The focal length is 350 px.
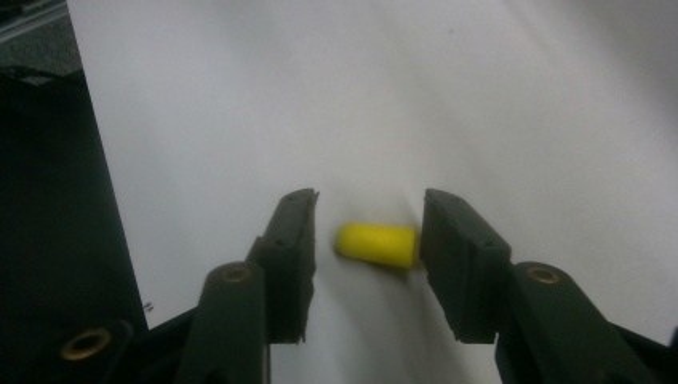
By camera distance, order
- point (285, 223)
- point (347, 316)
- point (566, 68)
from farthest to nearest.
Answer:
point (566, 68) > point (347, 316) > point (285, 223)

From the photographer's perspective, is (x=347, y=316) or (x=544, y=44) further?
(x=544, y=44)

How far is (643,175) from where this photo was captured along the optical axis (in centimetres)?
11.9

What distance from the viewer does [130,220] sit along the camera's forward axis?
0.415ft

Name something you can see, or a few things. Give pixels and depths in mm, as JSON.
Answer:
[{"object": "small yellow foam plug", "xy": [376, 244], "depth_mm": 105}]

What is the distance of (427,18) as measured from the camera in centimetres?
14.3

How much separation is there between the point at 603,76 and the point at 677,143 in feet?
0.111

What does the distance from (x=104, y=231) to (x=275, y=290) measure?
106 millimetres

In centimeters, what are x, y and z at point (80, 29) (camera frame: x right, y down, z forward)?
(-11.4, -7.2, 15.3)

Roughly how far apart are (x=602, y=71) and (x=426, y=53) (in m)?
0.066

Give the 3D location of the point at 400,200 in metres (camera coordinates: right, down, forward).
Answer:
(0.022, 0.003, 0.122)

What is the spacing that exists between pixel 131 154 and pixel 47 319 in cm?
6.8

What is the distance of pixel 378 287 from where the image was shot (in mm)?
114

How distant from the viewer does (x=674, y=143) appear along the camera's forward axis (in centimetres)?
12.2

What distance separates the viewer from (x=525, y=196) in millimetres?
120

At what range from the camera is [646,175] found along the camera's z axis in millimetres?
119

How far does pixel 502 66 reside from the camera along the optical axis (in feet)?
0.442

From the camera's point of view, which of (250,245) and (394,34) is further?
(394,34)
